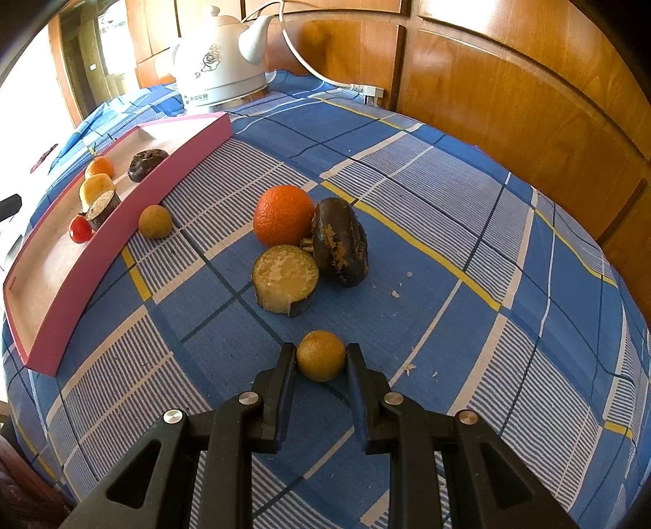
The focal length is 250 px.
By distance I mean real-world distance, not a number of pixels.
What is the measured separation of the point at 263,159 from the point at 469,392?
9.49 inches

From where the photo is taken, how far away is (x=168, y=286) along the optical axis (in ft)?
0.46

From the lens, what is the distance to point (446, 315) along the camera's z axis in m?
0.14

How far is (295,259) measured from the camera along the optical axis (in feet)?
0.42

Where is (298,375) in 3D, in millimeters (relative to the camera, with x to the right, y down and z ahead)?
(-11, 45, 118)

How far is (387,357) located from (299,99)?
0.37m

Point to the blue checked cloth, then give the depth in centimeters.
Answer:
[448, 204], 18.5 centimeters

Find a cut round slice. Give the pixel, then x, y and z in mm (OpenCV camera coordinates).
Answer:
(285,279), at (-17, -2, 121)

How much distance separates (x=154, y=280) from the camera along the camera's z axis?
14.0 centimetres

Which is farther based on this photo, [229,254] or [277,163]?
[277,163]

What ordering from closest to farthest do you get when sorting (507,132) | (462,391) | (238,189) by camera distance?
(462,391) < (238,189) < (507,132)

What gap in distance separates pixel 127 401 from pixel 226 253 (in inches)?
4.48

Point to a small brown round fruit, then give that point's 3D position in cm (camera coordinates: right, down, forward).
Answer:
(320, 355), at (0.0, 3.1, 10.6)

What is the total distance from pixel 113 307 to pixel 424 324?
7.95 inches

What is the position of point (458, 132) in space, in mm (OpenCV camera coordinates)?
(198, -217, 269)

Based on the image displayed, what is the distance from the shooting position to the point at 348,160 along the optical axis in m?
0.21

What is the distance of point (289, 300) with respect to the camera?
11.8 centimetres

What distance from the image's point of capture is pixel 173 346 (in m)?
0.12

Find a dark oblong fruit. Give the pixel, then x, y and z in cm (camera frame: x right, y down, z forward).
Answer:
[341,242], at (1.0, -1.9, 11.6)

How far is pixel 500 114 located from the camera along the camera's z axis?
0.20 m

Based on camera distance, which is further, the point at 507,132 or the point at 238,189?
the point at 507,132
